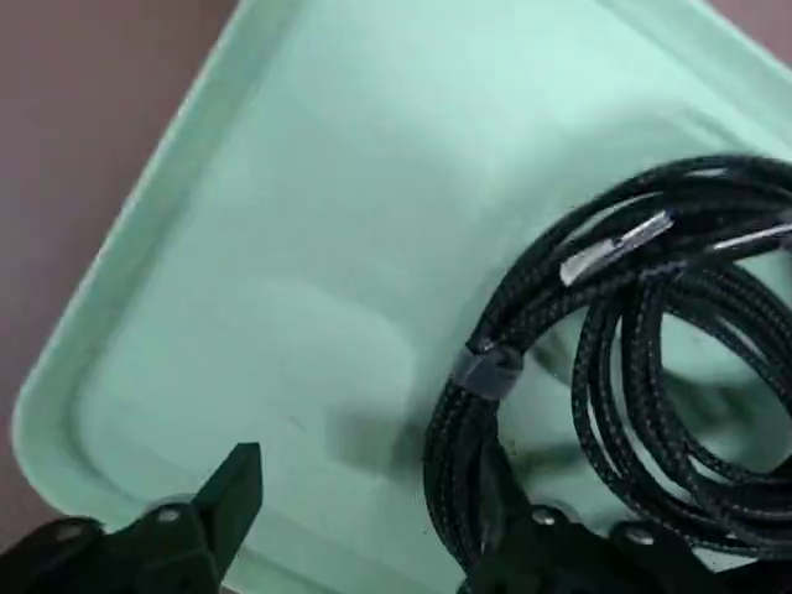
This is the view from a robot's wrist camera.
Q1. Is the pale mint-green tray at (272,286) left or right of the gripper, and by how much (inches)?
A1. left: 1.4

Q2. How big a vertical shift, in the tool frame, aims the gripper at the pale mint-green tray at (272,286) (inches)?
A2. up: 2.1

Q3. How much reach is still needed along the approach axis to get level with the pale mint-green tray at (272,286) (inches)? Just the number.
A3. 0.8

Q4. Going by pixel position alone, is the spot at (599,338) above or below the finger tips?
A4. above

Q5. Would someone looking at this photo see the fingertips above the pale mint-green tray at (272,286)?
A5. no

